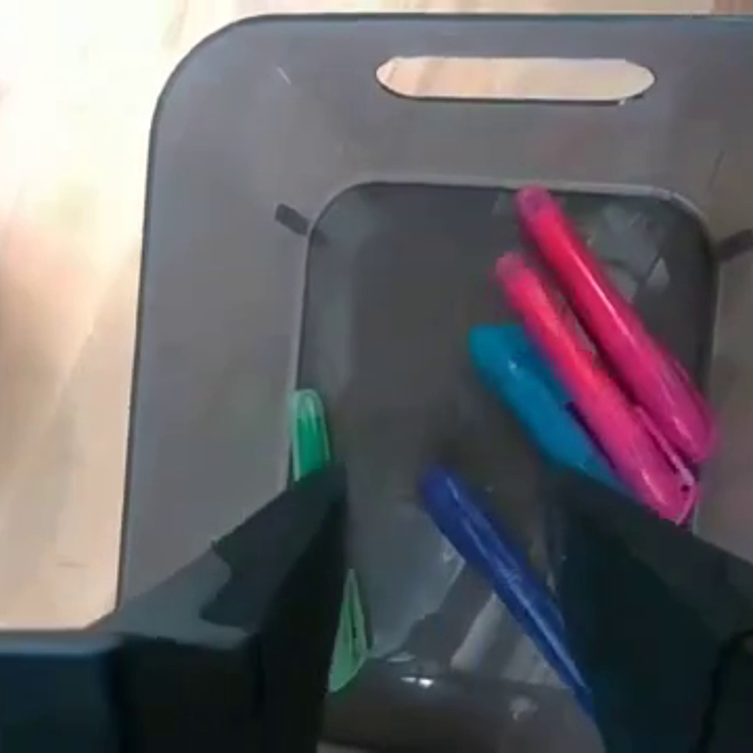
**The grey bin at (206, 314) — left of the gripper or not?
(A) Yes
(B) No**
(A)

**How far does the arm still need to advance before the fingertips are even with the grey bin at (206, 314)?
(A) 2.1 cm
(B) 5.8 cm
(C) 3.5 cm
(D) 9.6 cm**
(B)

